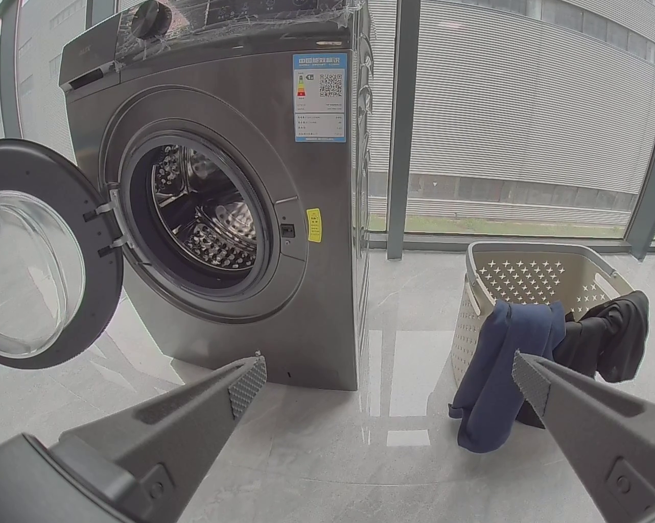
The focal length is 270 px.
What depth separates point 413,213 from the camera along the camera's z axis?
1.182m

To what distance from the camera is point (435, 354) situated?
0.725 metres

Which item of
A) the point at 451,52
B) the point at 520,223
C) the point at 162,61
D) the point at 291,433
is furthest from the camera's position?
the point at 520,223

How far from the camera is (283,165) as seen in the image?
0.352 metres

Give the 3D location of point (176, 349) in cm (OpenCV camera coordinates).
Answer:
(-43.5, 25.6, 72.4)

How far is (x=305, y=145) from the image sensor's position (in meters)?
0.328

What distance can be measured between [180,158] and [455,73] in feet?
3.387

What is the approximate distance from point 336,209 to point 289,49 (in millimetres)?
219

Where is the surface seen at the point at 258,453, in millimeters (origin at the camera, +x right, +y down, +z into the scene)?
(-172, 439, 552)

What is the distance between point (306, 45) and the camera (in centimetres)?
25.5

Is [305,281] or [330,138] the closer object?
[330,138]

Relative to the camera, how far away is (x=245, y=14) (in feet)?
0.782

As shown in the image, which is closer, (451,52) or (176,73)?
(176,73)

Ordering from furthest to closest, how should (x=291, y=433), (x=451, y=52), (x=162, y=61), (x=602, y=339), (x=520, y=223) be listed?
(x=520, y=223) → (x=451, y=52) → (x=291, y=433) → (x=602, y=339) → (x=162, y=61)

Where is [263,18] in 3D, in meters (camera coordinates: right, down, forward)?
(-0.091, -0.279, 0.237)

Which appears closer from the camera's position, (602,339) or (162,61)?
(162,61)

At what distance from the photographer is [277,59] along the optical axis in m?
0.271

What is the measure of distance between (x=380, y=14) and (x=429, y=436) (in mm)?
1323

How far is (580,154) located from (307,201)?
1357 mm

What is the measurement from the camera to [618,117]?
66.6cm

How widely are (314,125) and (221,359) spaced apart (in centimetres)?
62.6

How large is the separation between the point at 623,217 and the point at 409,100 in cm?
147.6

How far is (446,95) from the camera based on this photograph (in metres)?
0.859
